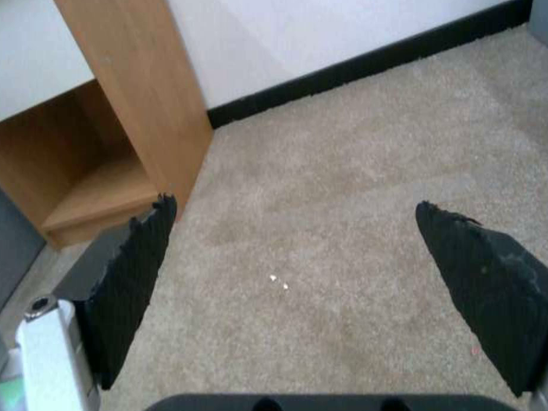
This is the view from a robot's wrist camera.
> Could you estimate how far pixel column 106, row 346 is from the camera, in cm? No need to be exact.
8 cm
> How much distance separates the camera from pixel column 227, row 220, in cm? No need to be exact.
61 cm
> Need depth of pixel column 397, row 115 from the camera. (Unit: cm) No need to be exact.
63 cm
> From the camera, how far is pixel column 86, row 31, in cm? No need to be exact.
49 cm
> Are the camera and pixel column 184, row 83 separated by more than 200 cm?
No
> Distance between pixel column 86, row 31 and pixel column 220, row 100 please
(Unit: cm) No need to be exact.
41 cm
